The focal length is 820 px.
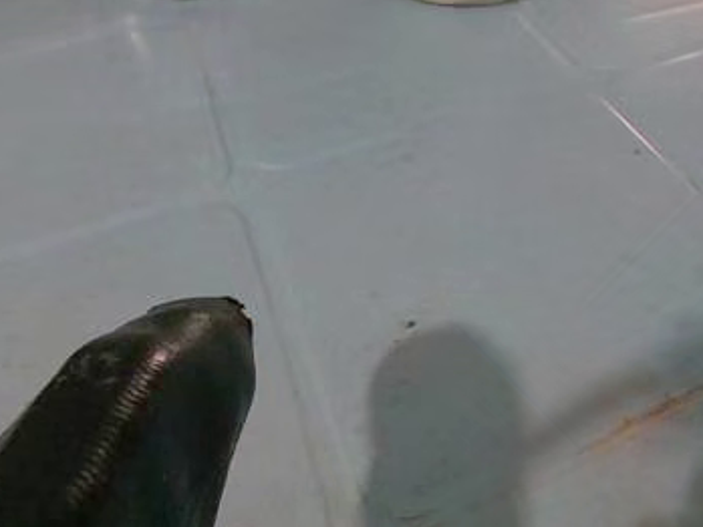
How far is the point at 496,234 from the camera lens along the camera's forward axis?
0.617 feet

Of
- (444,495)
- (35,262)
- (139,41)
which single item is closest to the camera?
(444,495)

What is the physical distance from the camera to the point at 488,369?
0.516ft

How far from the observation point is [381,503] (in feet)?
0.450

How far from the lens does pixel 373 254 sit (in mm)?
187

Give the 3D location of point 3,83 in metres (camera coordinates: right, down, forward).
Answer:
(-0.105, -0.055, 0.268)

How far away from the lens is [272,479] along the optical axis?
14.3cm

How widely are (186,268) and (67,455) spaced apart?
0.122m

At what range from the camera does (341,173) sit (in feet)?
0.697

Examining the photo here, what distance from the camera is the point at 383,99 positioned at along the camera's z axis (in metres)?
0.240

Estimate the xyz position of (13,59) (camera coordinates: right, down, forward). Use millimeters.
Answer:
(-107, -66, 282)

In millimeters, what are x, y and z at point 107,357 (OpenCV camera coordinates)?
(-22, 9, 80)

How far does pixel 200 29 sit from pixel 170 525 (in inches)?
9.26

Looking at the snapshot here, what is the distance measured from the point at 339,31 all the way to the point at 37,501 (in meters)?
0.235

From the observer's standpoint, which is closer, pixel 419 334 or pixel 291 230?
pixel 419 334

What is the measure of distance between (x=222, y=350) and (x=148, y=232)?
114 mm

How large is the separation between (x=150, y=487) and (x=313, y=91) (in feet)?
0.616

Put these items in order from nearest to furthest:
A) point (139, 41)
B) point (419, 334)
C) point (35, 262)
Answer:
point (419, 334)
point (35, 262)
point (139, 41)

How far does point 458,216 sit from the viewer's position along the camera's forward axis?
19.5 centimetres

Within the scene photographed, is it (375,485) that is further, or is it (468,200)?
(468,200)

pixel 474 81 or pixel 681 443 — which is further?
pixel 474 81

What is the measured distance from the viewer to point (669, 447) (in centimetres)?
13.9

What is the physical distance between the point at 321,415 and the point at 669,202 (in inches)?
4.00
